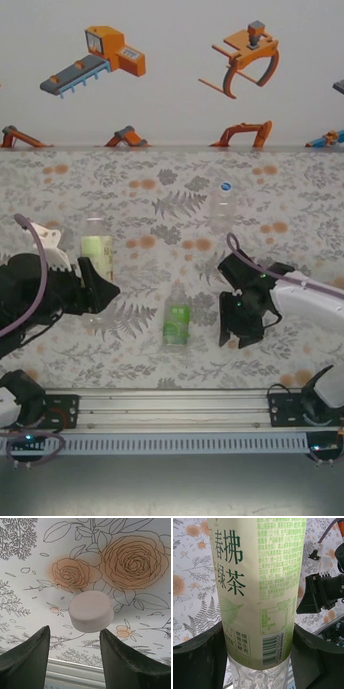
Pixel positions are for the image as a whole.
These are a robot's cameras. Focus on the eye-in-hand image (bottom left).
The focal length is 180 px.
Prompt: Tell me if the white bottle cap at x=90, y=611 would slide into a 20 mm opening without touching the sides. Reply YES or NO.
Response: NO

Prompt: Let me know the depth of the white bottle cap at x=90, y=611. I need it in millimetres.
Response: 126 mm

